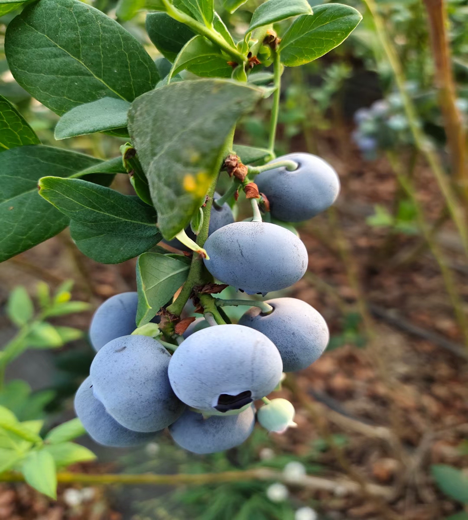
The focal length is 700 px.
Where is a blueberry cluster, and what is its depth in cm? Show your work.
Pixel: (218, 351)
Endpoints: (125, 444), (337, 176)
Size in pixels = √((337 − 125)² + (444 − 176)²) = 342 px
Real size ≈ 5.6 cm
Depth = focal length × real size ÷ size in pixels = 700 × 5.6 ÷ 342 = 11.5 cm
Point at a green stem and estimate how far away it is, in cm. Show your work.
Pixel: (201, 237)
Endpoints: (179, 315), (234, 126)
Size in pixels = √((234 − 179)² + (315 − 126)²) = 197 px
Real size ≈ 3.3 cm
Depth = focal length × real size ÷ size in pixels = 700 × 3.3 ÷ 197 = 11.7 cm
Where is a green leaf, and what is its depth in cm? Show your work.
Pixel: (184, 142)
Endpoints: (159, 228), (206, 79)
Size in pixels = √((206 − 159)² + (228 − 79)²) = 156 px
Real size ≈ 2.0 cm
Depth = focal length × real size ÷ size in pixels = 700 × 2.0 ÷ 156 = 9.0 cm
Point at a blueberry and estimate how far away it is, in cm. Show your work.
Pixel: (224, 368)
Endpoints: (169, 377), (281, 359)
Size in pixels = √((281 − 169)² + (377 − 359)²) = 113 px
Real size ≈ 1.8 cm
Depth = focal length × real size ÷ size in pixels = 700 × 1.8 ÷ 113 = 11.2 cm
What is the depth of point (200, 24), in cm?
10.9
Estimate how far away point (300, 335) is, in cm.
12.4
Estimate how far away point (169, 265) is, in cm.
11.8
